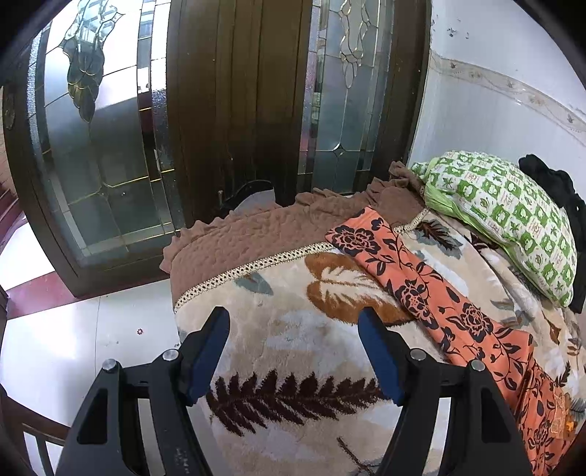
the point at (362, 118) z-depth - 74.7 cm
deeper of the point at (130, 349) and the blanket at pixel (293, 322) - the point at (130, 349)
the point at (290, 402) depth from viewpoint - 18.2 cm
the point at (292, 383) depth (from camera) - 19.7 cm
